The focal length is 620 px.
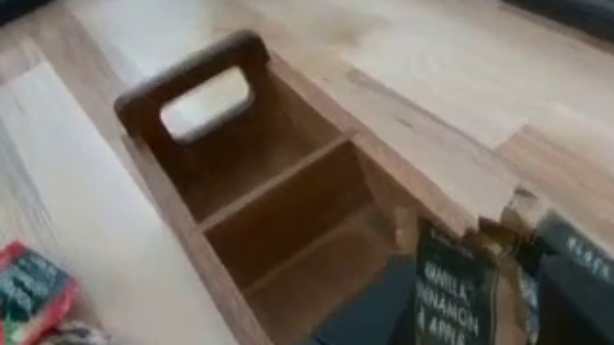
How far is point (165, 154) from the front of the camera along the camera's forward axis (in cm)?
29.0

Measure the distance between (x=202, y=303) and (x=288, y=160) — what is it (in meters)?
0.077

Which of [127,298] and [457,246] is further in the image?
[127,298]

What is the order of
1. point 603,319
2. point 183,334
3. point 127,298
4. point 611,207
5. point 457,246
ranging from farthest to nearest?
point 127,298, point 183,334, point 611,207, point 457,246, point 603,319

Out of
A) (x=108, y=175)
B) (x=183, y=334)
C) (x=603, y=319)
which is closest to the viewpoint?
(x=603, y=319)

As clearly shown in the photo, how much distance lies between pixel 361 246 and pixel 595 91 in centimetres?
13.5

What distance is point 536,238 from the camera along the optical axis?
14.8cm

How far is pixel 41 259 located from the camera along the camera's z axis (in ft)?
0.995

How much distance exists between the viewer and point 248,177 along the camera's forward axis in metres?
0.303

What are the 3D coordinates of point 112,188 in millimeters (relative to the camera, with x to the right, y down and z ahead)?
(-98, 8, 344)

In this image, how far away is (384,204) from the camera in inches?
9.48

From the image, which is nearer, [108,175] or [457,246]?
[457,246]

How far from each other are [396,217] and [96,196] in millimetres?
178

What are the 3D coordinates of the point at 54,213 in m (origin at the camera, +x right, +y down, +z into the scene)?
(-0.126, 0.021, 0.344)

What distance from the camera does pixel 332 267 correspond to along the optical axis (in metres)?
0.246

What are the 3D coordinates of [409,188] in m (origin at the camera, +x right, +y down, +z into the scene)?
(0.034, 0.005, 0.204)

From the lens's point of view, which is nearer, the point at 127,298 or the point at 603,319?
the point at 603,319

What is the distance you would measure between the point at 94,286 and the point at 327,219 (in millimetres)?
113

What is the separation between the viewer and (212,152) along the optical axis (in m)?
0.299

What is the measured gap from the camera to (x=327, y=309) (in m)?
0.234

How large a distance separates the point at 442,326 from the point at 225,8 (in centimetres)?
36.2

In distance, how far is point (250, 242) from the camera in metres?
0.239
